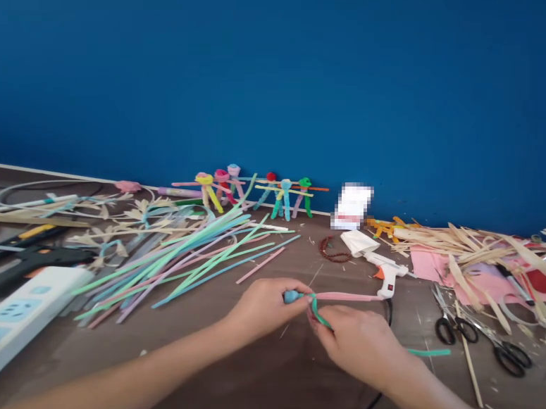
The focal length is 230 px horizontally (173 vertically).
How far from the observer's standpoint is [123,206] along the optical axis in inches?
22.98

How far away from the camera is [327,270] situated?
0.445 meters

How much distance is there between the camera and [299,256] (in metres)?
0.473

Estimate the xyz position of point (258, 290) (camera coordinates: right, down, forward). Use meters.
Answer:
(-0.015, 0.138, 0.280)

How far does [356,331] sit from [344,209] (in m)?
0.346

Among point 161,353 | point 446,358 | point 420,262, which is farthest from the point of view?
point 420,262

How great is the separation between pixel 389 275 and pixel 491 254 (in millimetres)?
293

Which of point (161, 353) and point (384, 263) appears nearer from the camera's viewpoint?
point (161, 353)

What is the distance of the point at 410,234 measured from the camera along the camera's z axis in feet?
1.695

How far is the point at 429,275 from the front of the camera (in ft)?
1.387

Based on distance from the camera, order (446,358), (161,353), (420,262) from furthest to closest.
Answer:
(420,262) > (446,358) > (161,353)

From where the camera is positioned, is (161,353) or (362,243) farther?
(362,243)

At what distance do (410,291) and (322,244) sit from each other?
224 mm

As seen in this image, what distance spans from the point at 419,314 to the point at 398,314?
4.2 centimetres

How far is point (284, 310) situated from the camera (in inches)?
10.31

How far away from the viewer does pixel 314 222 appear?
22.22 inches

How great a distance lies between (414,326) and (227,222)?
1.492 ft

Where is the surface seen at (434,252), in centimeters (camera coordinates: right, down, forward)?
(39.3, 15.8, 47.6)

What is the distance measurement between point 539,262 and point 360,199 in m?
0.458

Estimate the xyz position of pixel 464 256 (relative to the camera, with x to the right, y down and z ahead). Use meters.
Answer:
(0.455, 0.167, 0.443)

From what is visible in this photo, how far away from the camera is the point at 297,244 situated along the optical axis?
504mm

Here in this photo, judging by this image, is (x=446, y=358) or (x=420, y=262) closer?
(x=446, y=358)

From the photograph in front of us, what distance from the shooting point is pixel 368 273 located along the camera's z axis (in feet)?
1.419
